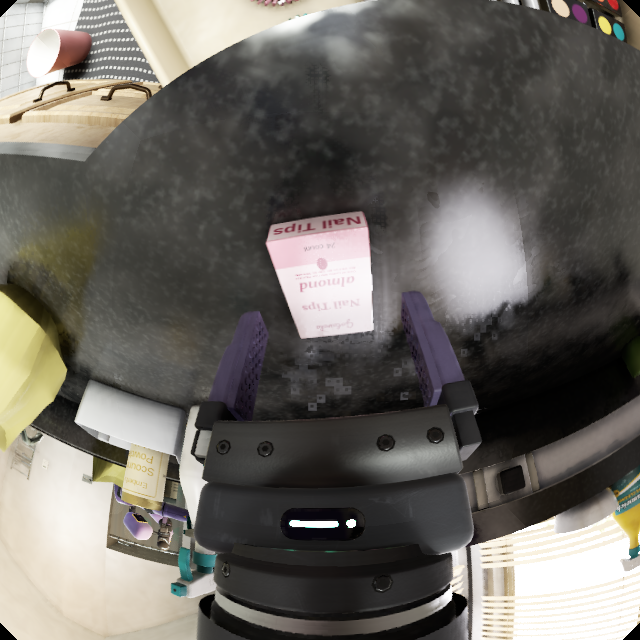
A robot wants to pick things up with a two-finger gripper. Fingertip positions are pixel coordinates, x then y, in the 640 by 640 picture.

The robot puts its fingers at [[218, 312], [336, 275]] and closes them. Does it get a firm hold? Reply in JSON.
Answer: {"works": false, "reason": "finger_hits_object"}

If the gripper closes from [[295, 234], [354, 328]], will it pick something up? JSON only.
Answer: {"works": false, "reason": "finger_hits_object"}

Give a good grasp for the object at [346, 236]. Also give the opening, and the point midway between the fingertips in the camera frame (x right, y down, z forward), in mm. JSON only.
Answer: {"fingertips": [[270, 285], [386, 270]], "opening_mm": 72, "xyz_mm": [4, -26, 158]}

